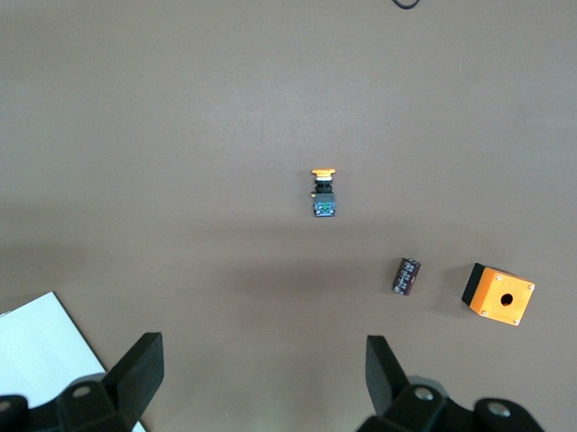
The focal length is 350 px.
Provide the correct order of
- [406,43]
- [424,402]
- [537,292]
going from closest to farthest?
[424,402] → [406,43] → [537,292]

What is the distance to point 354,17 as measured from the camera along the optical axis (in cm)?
56.3

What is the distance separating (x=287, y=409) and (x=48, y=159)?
63.6cm

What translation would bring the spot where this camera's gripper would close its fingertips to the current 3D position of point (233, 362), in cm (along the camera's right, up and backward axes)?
(-9.9, -21.7, -49.9)

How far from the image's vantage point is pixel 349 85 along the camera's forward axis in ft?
1.904

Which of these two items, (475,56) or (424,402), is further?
(475,56)

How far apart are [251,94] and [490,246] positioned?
19.69 inches

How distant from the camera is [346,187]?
1.998 ft

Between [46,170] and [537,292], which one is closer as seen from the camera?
[46,170]

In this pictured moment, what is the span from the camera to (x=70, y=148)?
59.6cm

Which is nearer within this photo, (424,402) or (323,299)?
(424,402)

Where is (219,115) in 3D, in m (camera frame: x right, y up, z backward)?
(-0.120, 0.172, -0.588)

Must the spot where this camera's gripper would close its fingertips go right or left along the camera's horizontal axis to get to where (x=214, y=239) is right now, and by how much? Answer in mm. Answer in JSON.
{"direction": "left", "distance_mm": 126}

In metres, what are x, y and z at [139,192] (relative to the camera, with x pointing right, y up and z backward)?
(-0.265, 0.044, -0.609)

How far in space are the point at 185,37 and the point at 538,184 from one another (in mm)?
656

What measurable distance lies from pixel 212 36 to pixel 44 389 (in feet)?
2.025

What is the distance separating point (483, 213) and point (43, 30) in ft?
2.645

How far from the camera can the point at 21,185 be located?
23.89 inches

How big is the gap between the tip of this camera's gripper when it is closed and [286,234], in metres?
0.459

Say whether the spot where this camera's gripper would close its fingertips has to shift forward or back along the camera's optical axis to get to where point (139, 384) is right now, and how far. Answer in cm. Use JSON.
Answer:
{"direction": "back", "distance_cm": 3.7}

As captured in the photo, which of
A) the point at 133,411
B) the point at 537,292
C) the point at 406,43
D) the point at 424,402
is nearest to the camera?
the point at 424,402

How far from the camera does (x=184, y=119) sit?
58.9 cm

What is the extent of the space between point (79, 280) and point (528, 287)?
2.583 ft

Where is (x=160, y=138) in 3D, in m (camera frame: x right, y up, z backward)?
(-0.222, 0.136, -0.594)

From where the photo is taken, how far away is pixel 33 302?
0.589m

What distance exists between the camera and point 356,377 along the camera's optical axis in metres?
0.669

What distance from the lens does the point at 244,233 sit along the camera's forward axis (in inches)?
24.47
